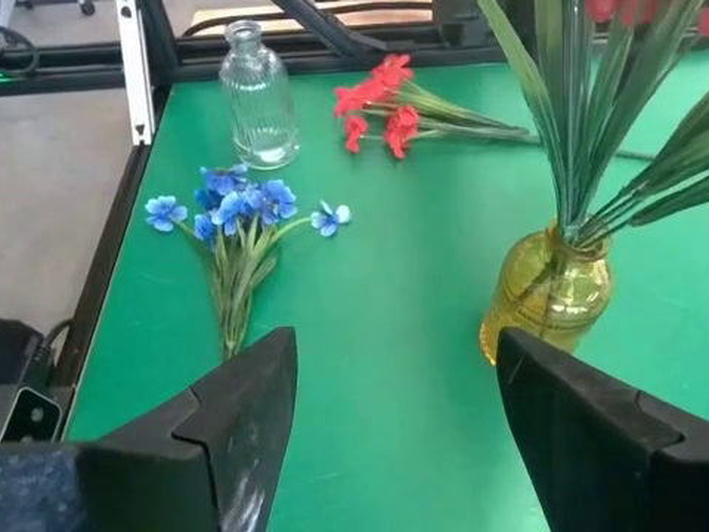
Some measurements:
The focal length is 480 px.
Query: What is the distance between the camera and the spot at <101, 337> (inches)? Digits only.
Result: 14.7
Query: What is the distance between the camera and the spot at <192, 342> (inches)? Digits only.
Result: 14.5
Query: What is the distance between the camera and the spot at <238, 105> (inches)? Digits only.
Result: 16.8
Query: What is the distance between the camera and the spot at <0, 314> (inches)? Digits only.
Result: 54.9
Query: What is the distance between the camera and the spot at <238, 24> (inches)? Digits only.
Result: 15.8
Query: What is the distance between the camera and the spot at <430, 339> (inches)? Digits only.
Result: 14.2
